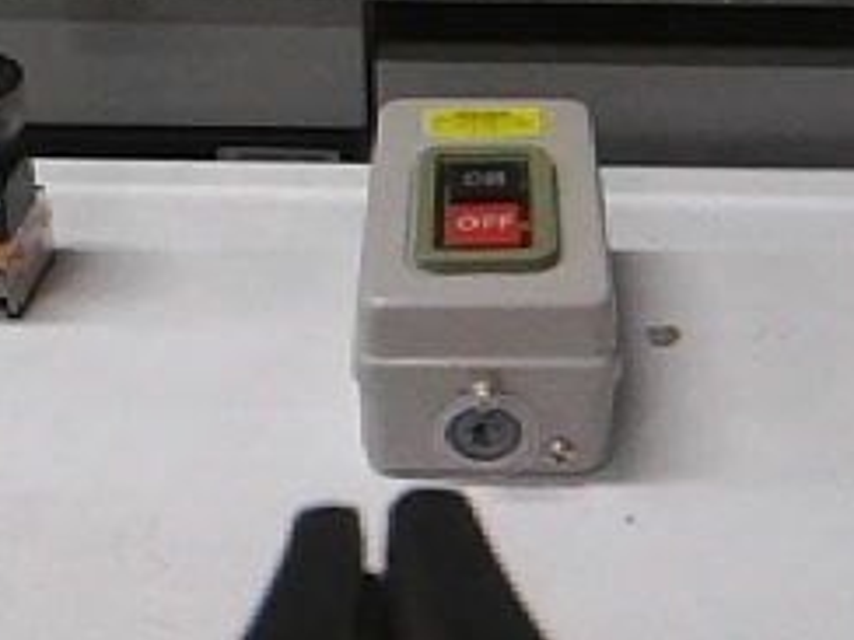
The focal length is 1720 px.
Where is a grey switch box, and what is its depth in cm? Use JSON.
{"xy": [484, 358], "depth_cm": 37.3}
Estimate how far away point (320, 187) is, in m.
0.512
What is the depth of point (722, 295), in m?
0.456
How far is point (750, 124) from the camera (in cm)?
51.9
